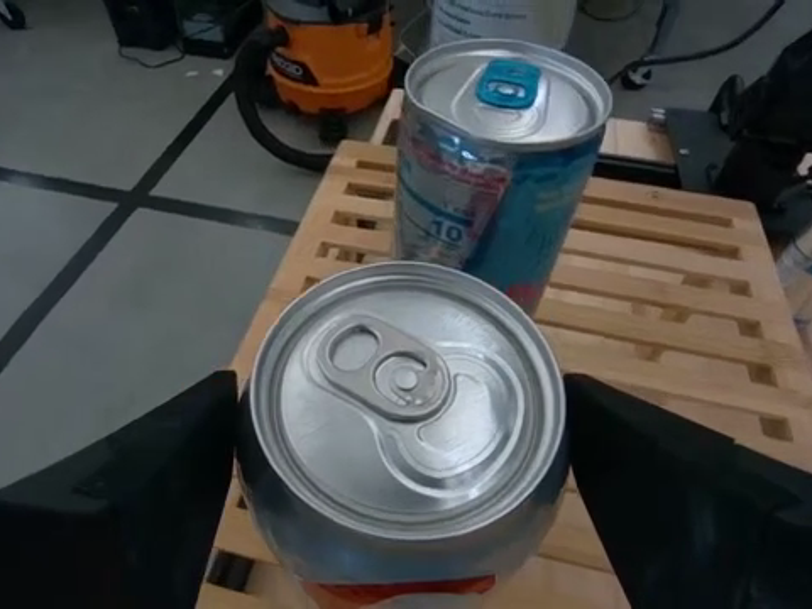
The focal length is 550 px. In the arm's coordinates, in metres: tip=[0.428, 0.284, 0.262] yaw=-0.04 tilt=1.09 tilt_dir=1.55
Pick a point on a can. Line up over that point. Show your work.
Can: pixel (403, 423)
Spot straight below the gripper: (414, 405)
Gap right in the image ≈ -0.003 m
Gap up in the image ≈ -0.012 m
Image right, in the arm's axes = (cos(yaw), sin(yaw)) = (cos(-0.04), sin(-0.04)) = (0.999, -0.040)
Image up, in the arm's axes = (-sin(yaw), cos(yaw)) = (0.040, 0.999)
Move = gap right × image right + gap up × image up = -0.003 × (0.999, -0.040) + (-0.012) × (0.040, 0.999) = (-0.003, -0.012) m
Target = tip + move = (0.428, 0.284) + (-0.003, -0.012) = (0.425, 0.272) m
Distance to move = √((-0.003)² + (-0.012)²) = 0.012 m
Lined up before moving (within 0.02 m)? 0.012 < 0.02, so yes
